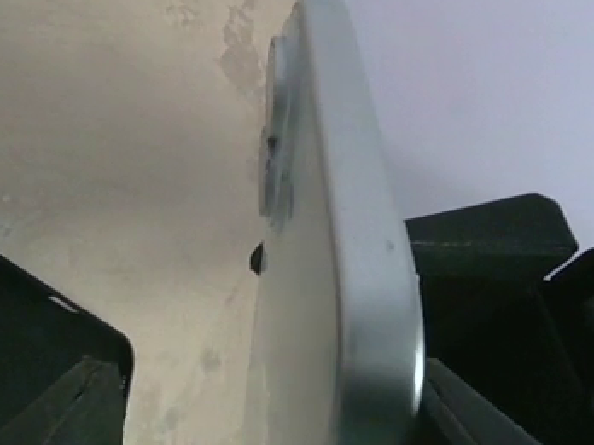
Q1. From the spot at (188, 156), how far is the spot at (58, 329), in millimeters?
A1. The distance is about 165 mm.

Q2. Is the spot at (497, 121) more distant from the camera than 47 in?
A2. Nope.

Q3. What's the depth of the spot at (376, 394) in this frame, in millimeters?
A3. About 76 mm.

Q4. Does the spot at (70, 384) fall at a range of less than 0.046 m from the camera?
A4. Nope.

